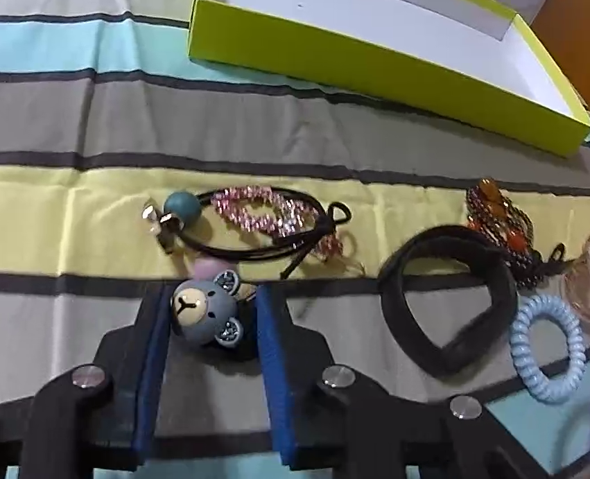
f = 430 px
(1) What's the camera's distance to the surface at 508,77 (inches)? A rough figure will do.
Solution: around 12 inches
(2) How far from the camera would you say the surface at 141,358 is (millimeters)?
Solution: around 87 millimeters
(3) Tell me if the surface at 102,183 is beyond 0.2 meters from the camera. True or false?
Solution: false
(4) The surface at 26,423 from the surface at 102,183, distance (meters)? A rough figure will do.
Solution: around 0.10 meters
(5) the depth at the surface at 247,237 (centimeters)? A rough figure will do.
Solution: around 15 centimeters
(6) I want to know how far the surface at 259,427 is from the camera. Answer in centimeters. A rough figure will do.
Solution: around 12 centimeters
